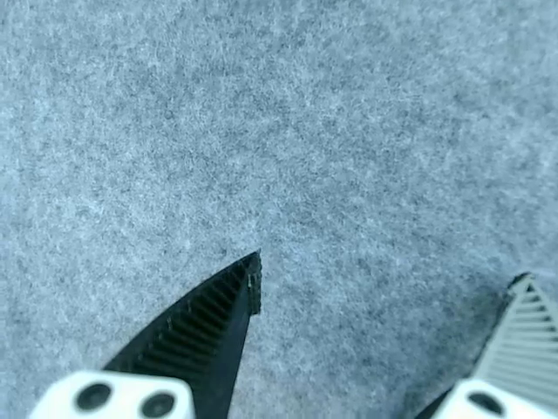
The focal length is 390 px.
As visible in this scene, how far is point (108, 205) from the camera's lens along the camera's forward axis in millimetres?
162

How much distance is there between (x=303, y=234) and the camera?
0.448 ft

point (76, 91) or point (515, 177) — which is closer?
point (515, 177)

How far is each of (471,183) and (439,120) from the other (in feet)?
0.071

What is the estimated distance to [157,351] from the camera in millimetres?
86

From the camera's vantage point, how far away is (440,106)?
0.121 m

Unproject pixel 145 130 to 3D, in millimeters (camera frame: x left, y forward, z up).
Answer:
(52, 155, 31)

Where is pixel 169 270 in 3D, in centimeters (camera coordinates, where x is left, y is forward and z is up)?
(4.2, 15.4, -2.3)

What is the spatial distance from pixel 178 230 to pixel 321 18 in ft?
0.299

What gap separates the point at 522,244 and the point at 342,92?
2.83 inches

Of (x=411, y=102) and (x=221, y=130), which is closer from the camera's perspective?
(x=411, y=102)

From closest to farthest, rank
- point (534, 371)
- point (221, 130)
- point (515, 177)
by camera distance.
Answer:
point (534, 371) < point (515, 177) < point (221, 130)

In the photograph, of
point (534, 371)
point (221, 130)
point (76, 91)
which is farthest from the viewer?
point (76, 91)

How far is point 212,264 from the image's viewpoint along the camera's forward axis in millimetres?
148

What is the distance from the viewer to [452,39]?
0.393ft

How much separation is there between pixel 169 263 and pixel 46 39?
0.365 feet

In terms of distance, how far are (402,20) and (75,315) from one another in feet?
0.556

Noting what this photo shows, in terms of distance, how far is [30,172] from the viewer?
0.175 meters

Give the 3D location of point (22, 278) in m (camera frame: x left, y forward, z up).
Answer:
(0.115, 0.178, -0.031)

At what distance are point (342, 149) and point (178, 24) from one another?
0.260 feet

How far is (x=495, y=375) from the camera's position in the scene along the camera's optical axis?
0.267 feet

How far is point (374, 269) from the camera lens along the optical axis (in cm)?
12.9

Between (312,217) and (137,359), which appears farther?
(312,217)
